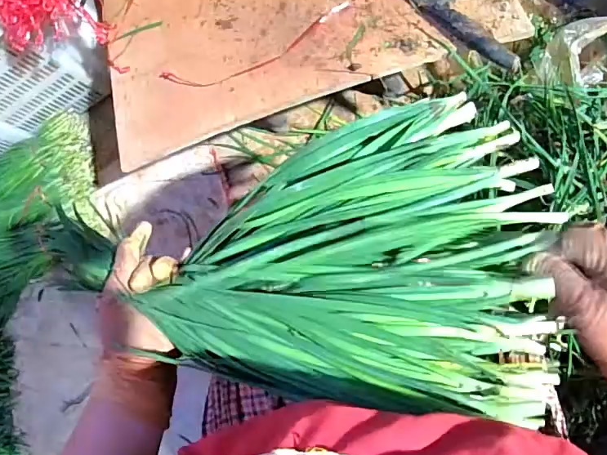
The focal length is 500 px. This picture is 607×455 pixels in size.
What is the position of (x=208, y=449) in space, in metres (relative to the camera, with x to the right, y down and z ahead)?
(-0.042, 0.102, 0.212)

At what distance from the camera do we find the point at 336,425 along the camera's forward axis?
210 millimetres

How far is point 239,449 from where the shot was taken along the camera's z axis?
20.6 centimetres

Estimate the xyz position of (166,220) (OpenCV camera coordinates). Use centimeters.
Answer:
(-24.5, -1.6, 88.4)

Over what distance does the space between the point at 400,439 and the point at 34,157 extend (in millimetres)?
946

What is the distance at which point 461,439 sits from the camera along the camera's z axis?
0.20m

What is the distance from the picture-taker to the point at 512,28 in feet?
1.71

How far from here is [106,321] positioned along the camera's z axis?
36.7cm

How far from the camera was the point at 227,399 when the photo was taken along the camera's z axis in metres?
0.37

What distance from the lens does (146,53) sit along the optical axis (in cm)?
66.6

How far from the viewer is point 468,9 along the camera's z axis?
1.802ft

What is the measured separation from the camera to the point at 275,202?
0.36 meters

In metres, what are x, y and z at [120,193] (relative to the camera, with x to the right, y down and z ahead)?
(-0.344, -0.072, 0.911)
